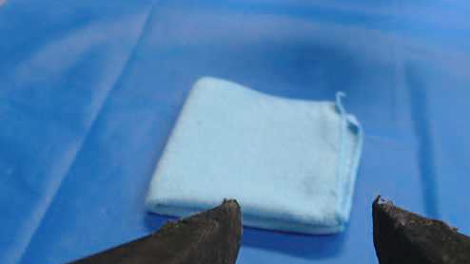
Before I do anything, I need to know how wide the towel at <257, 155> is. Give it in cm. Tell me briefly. Maybe 15.6 cm.
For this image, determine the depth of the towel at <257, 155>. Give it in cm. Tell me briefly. Close to 48.1 cm.
